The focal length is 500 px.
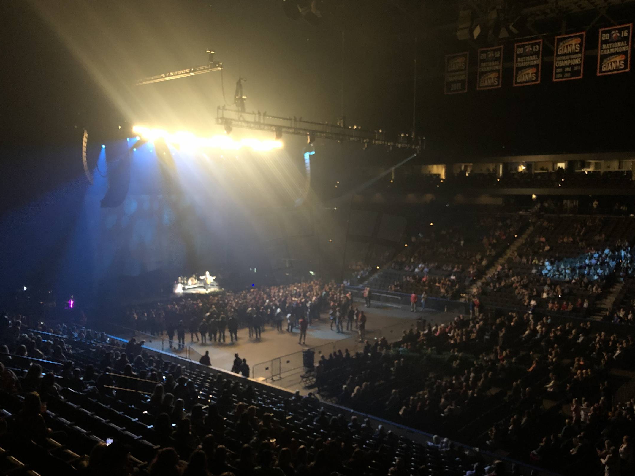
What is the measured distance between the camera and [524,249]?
25.7 metres

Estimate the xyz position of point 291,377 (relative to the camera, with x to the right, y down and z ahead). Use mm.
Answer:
(-796, 4336, 15370)

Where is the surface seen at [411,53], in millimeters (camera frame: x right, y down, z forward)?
(4911, -9658, 26122)

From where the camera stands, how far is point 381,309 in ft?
83.0

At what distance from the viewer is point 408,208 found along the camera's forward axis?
110ft

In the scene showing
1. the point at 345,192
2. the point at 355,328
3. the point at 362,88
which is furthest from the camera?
the point at 345,192

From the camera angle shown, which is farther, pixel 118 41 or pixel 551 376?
pixel 118 41

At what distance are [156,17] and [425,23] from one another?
38.8ft

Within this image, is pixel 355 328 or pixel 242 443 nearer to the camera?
pixel 242 443

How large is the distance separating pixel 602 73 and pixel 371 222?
20.7 m

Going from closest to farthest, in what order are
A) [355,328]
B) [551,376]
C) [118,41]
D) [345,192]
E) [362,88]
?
[551,376], [118,41], [355,328], [362,88], [345,192]

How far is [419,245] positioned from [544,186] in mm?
8027

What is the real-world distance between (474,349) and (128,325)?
13911mm

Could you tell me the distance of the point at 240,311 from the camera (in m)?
21.5

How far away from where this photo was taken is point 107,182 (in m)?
23.9

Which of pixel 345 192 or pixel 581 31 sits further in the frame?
pixel 345 192

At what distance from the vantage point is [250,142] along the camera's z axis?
26172mm

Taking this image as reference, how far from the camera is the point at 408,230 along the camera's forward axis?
33.1 metres

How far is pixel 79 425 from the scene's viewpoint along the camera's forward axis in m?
6.09

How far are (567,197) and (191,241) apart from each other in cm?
2286

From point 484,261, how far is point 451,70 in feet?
39.9

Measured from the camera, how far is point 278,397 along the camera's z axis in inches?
456

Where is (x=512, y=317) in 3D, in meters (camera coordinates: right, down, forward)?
(7.28, 2.99, 18.36)
